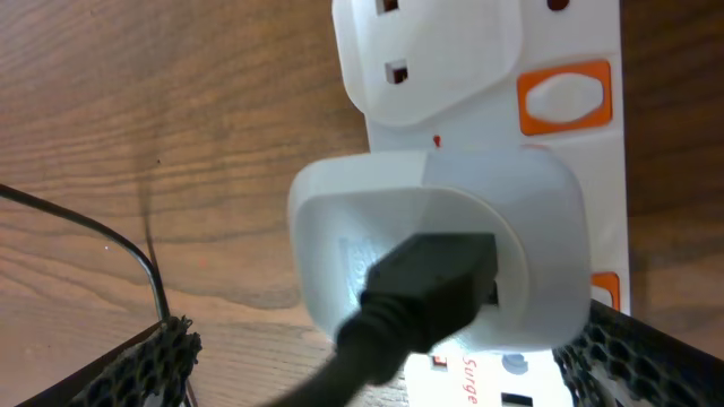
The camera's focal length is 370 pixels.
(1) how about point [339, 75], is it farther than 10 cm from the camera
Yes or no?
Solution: Yes
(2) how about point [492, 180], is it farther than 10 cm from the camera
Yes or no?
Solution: No
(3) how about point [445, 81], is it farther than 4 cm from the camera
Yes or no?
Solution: Yes
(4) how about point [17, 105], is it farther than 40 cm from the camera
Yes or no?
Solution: No
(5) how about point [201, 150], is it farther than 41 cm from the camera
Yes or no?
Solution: No
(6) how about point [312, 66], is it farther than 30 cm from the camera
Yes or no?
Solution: No
